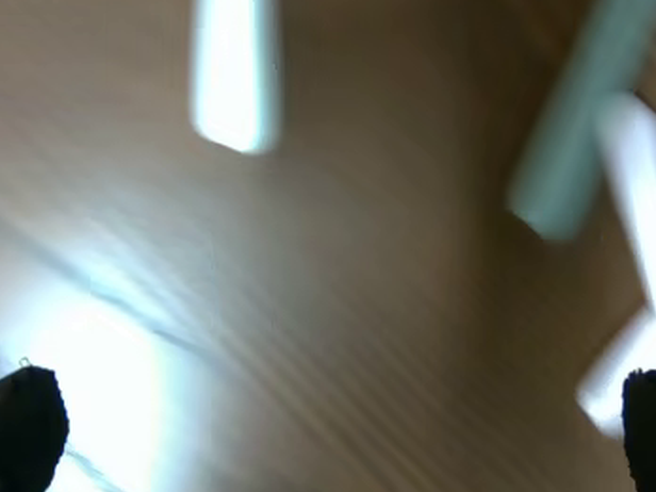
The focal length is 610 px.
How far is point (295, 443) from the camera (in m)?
0.251
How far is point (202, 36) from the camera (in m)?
0.224
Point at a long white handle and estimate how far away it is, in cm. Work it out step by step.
Location: (232, 102)
Edges: (196, 0), (272, 0)
Size in the image = 272 - 196 = 76 px
Actual size ≈ 2.7 cm
Distance from the camera = focal length · actual size / size in the image = 610 · 2.7 / 76 = 21.7 cm
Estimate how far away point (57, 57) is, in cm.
21.8
